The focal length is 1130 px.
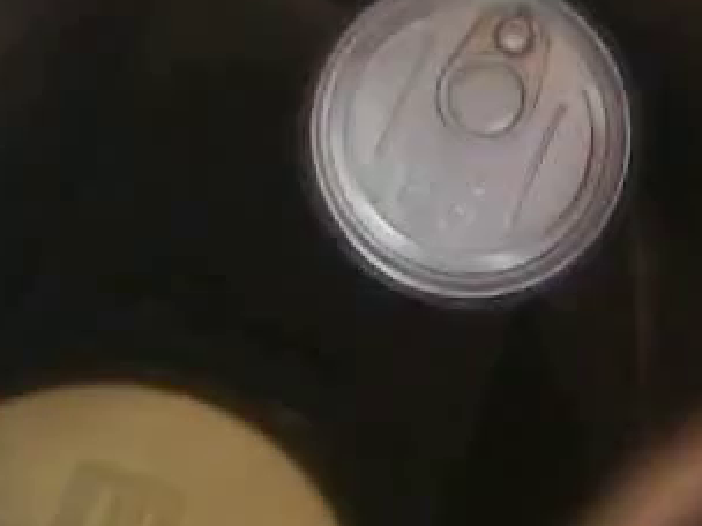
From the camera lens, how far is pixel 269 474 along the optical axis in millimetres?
197

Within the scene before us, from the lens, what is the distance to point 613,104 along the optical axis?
9.40 inches

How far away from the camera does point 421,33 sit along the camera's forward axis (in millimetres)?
237

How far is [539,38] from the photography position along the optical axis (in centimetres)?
23.8

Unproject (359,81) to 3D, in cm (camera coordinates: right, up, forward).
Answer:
(0.2, 3.8, 23.6)

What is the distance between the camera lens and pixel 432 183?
23.8 cm

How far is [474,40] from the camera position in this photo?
238 mm

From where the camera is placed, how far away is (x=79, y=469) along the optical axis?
196 mm

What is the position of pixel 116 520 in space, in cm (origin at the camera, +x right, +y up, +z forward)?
(-3.8, -4.1, 19.6)

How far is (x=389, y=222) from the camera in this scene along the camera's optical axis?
0.238 m

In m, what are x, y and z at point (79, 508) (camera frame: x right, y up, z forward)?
(-0.044, -0.039, 0.196)

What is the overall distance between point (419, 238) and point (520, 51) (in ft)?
0.149

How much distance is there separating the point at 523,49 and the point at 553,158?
2.4 cm

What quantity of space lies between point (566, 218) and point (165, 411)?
9.4 cm

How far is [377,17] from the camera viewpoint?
0.774 ft
